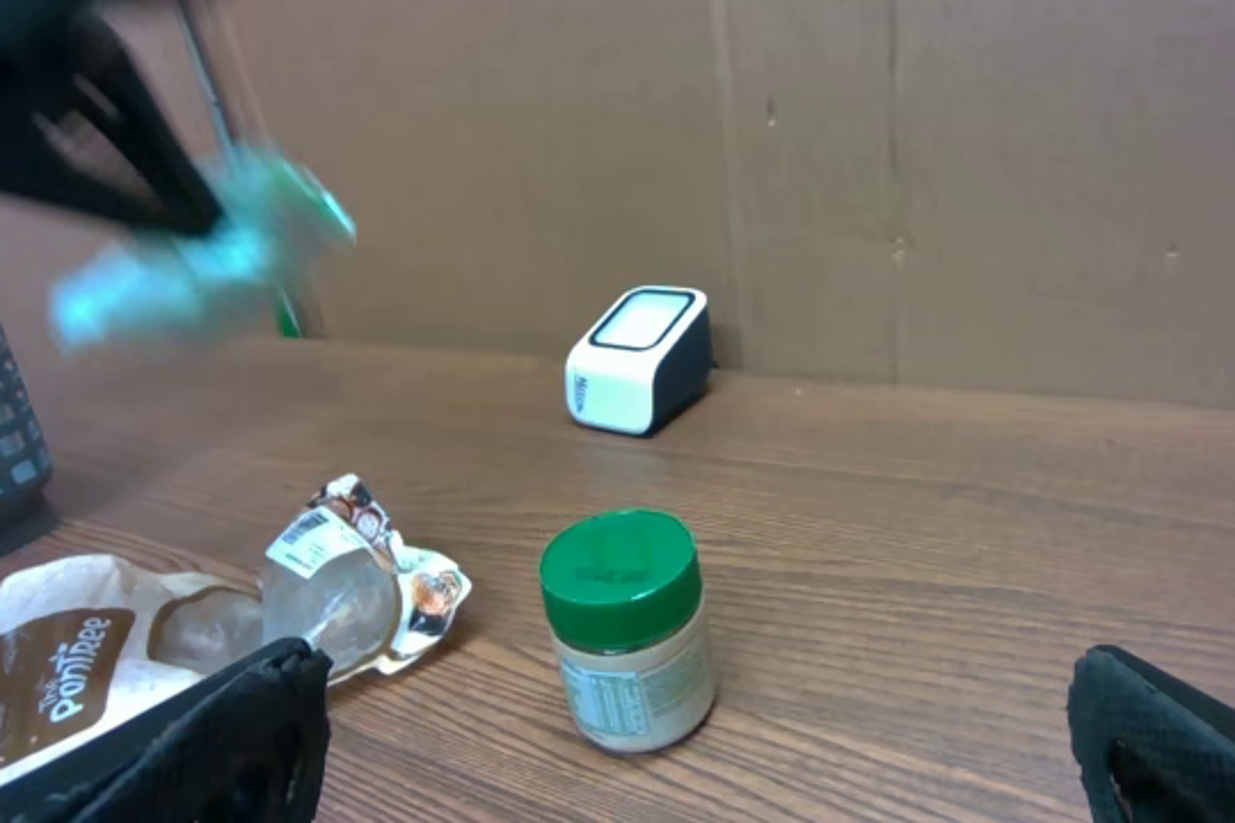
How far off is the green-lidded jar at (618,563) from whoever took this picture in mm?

305

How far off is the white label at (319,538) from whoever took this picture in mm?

409

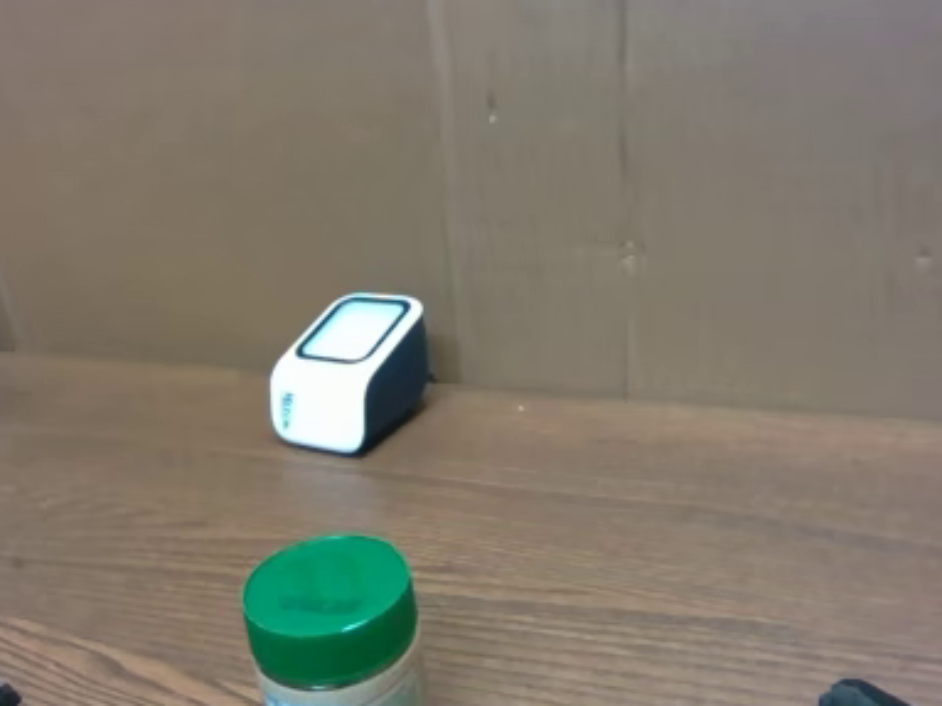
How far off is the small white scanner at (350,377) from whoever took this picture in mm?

583

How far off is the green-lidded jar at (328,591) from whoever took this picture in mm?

305

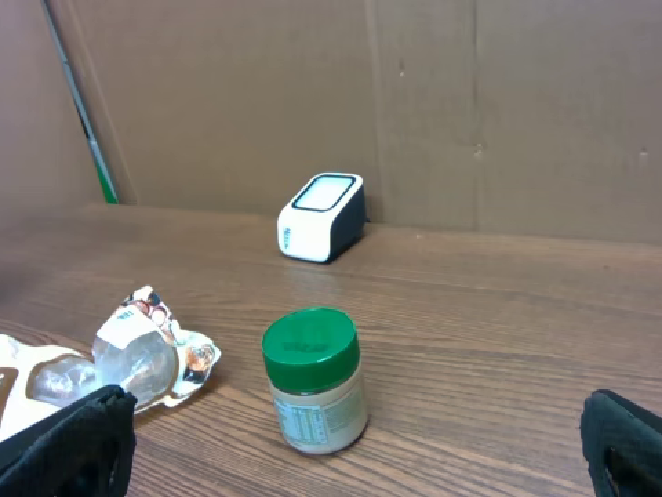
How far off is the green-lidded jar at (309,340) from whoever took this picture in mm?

305

